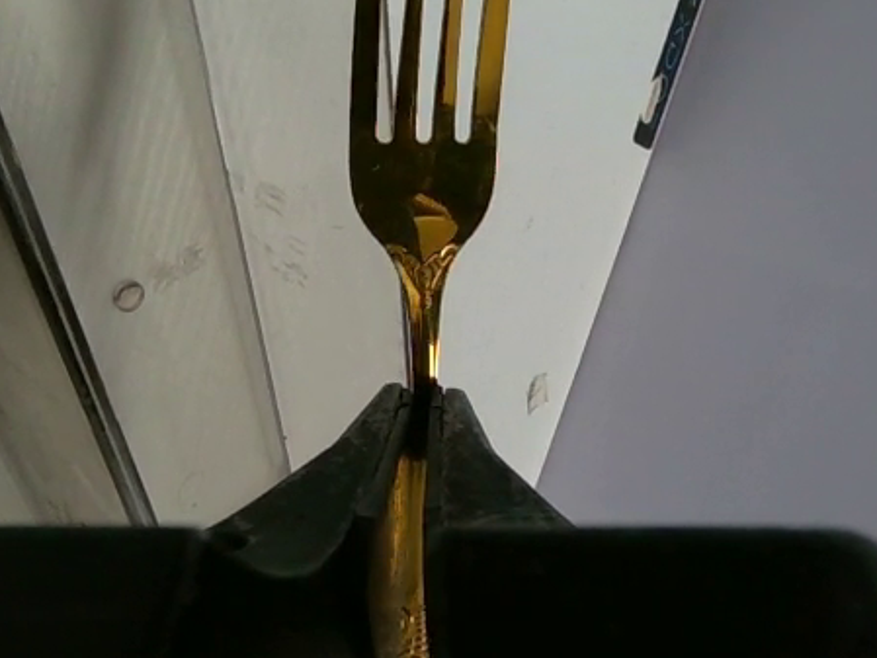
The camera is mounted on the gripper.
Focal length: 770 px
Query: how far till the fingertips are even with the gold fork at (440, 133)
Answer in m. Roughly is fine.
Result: approx. 0.02 m
